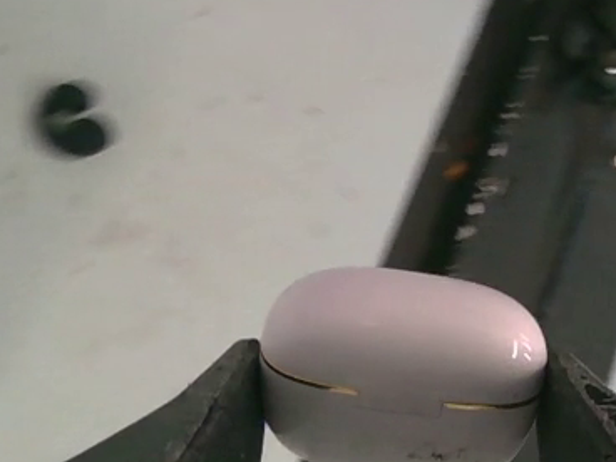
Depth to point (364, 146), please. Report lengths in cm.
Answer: About 32.7 cm
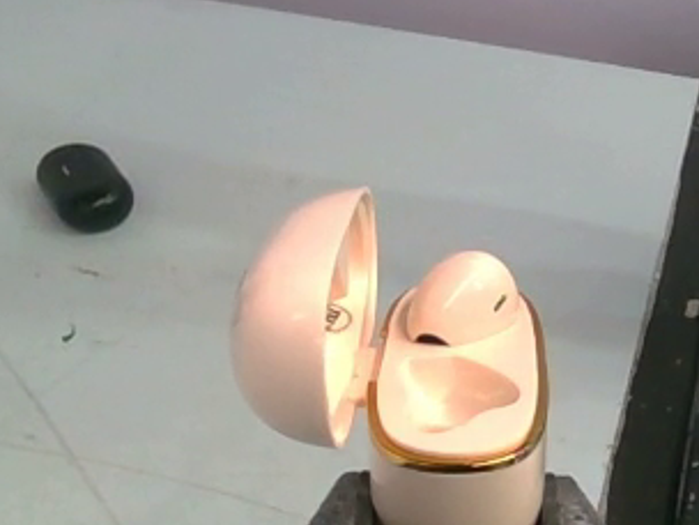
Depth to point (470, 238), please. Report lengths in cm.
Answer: About 52.3 cm
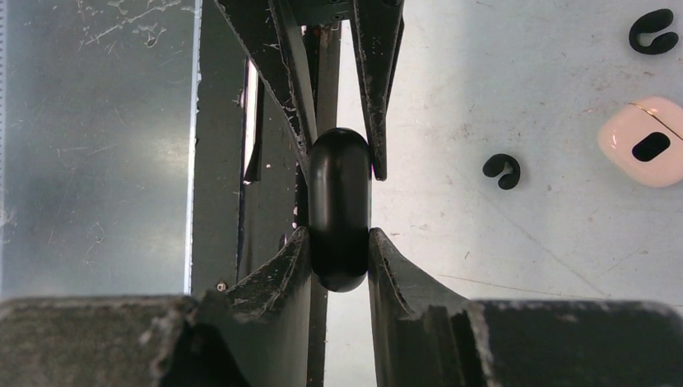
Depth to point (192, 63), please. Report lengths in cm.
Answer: About 36.3 cm
